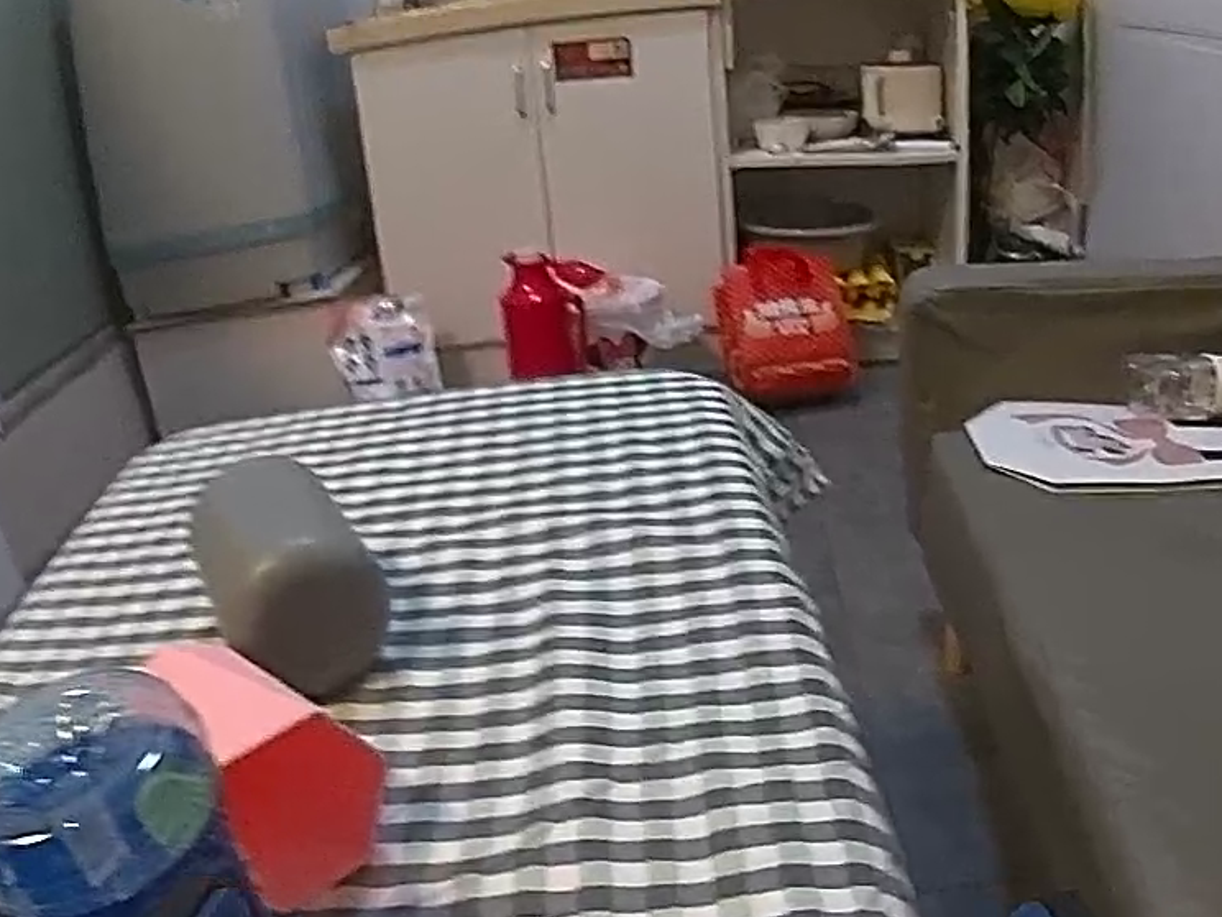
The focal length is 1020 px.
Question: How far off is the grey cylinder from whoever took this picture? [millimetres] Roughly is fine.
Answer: 364 millimeters

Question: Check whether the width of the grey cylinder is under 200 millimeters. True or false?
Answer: true

